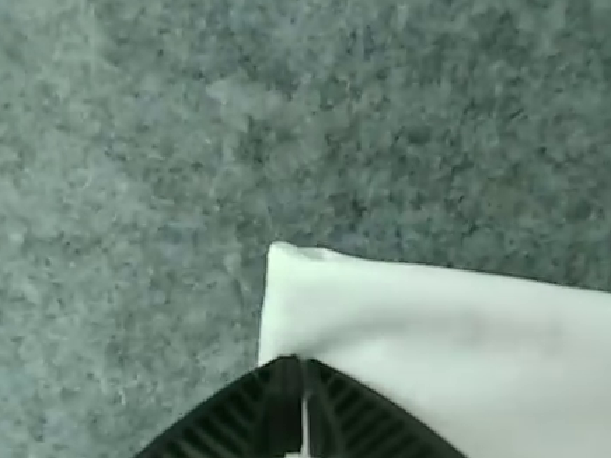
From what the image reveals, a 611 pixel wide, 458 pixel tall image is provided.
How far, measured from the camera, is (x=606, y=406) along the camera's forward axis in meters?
0.123

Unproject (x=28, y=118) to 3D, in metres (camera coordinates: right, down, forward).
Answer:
(-0.048, -0.019, 0.116)

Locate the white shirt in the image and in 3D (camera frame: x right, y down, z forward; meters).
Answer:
[550, 422], at (0.050, 0.039, 0.124)

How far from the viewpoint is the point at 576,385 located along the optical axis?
4.81 inches

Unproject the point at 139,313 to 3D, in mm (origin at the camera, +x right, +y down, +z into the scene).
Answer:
(-32, 17, 125)

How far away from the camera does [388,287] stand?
0.119 m

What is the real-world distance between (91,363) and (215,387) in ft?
0.081

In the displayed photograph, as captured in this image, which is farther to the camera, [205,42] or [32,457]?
[32,457]

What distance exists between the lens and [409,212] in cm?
12.0

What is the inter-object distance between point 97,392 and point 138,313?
0.79 inches

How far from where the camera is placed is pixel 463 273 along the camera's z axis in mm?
121

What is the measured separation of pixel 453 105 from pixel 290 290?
46 millimetres

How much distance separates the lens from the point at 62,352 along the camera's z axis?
12.7 centimetres

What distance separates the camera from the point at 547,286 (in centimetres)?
12.1

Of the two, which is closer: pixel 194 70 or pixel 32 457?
pixel 194 70

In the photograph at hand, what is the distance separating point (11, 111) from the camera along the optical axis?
0.116 metres

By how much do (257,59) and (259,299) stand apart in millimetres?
45
